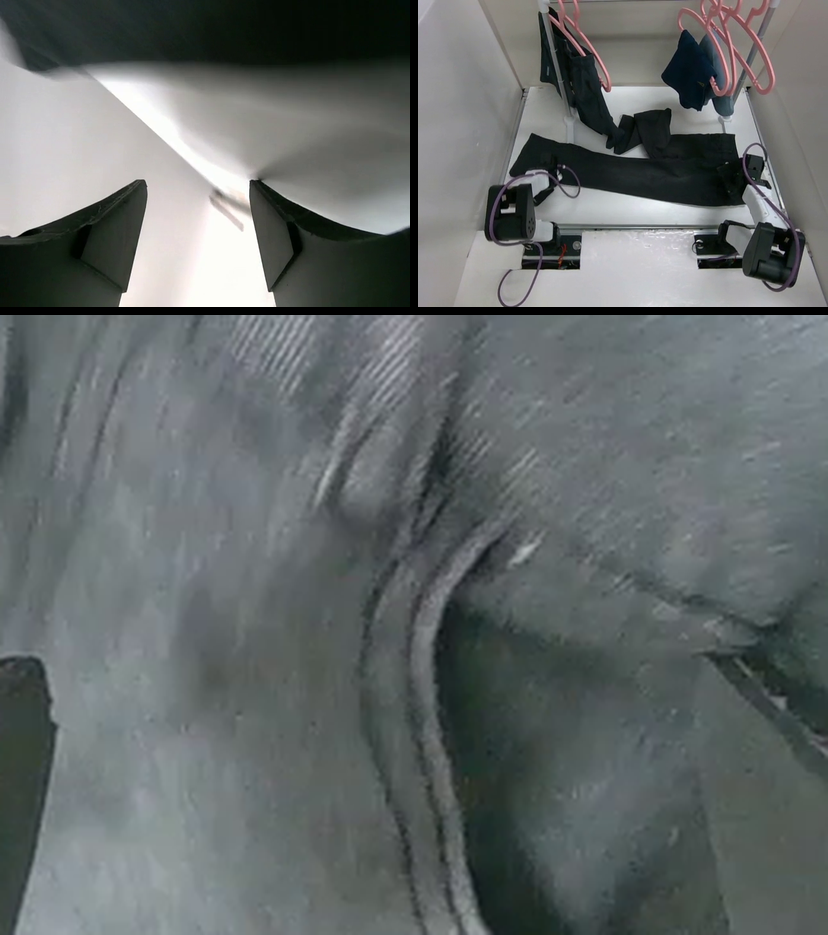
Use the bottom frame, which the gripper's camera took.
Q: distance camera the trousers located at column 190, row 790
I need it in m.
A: Around 0.174 m
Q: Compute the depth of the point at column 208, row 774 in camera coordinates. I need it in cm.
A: Around 17.1 cm
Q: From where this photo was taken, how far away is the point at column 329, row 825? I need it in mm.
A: Around 167 mm
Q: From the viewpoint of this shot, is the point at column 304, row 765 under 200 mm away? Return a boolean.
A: True
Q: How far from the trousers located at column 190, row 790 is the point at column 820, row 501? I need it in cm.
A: Around 9.3 cm
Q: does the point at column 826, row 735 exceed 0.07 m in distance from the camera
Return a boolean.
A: True
